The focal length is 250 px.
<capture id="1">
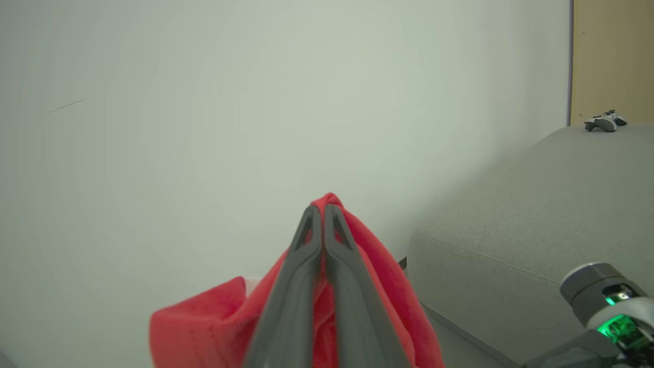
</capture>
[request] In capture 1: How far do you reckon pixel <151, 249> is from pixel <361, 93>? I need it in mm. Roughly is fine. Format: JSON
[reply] {"value_mm": 730}
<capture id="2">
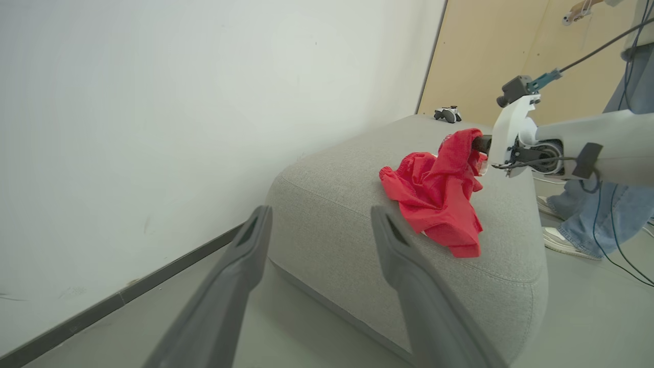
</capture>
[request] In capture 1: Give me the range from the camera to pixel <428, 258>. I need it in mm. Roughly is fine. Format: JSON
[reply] {"value_mm": 643}
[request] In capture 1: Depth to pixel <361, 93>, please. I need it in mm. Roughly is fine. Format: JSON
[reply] {"value_mm": 775}
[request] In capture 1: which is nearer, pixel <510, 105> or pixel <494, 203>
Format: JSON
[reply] {"value": "pixel <494, 203>"}
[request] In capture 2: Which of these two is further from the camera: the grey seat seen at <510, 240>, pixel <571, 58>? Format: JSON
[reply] {"value": "pixel <571, 58>"}
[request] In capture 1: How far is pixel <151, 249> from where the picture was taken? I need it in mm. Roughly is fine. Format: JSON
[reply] {"value_mm": 590}
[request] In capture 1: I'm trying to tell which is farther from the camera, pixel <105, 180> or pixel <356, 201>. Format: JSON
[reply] {"value": "pixel <356, 201>"}
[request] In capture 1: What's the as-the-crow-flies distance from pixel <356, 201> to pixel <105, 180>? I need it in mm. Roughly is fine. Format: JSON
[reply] {"value_mm": 684}
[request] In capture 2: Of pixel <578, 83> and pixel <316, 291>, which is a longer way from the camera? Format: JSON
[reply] {"value": "pixel <578, 83>"}
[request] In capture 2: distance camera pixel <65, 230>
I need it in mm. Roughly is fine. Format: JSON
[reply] {"value_mm": 447}
